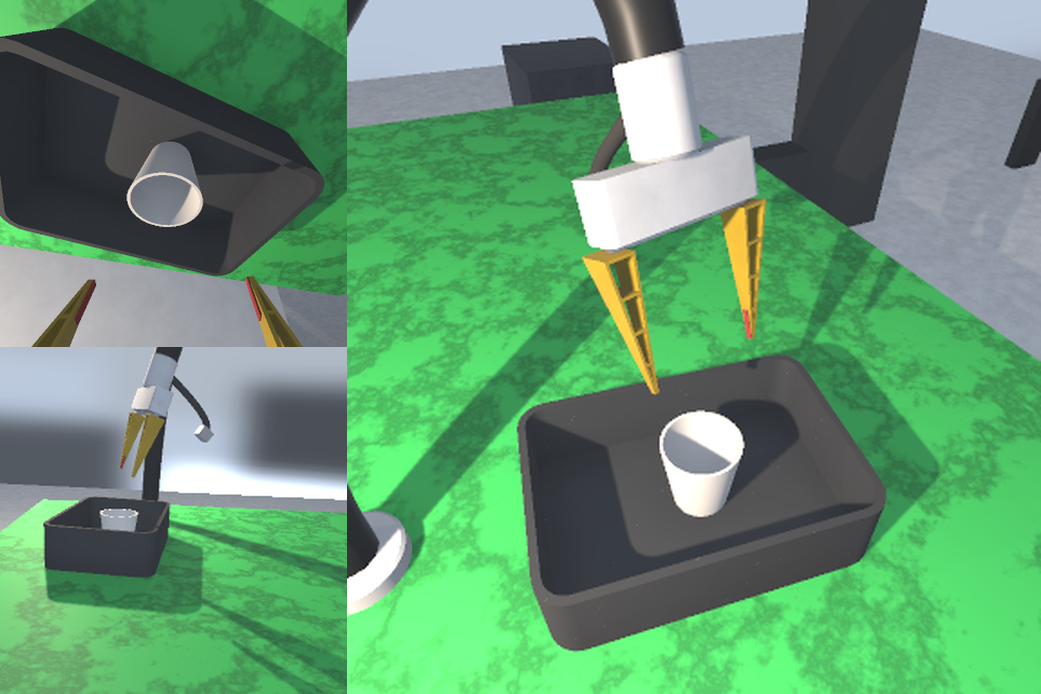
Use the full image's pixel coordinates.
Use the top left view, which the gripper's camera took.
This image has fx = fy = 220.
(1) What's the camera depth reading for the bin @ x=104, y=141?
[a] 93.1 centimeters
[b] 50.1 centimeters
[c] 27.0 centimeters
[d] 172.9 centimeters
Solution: [c] 27.0 centimeters
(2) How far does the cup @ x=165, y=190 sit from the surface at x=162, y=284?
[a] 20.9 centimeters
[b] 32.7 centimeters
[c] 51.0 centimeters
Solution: [c] 51.0 centimeters
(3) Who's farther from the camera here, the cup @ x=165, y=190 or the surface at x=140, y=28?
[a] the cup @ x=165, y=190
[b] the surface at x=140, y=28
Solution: [a] the cup @ x=165, y=190
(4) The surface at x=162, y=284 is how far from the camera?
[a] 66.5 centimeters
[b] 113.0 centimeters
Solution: [a] 66.5 centimeters
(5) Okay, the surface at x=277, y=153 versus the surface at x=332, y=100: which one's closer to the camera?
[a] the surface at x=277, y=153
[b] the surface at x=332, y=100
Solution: [a] the surface at x=277, y=153
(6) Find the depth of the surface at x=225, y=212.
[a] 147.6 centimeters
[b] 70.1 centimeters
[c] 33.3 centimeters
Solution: [c] 33.3 centimeters
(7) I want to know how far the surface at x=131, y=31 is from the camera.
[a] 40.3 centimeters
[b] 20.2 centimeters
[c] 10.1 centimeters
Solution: [b] 20.2 centimeters
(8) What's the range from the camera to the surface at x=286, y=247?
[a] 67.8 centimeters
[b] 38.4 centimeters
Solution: [b] 38.4 centimeters
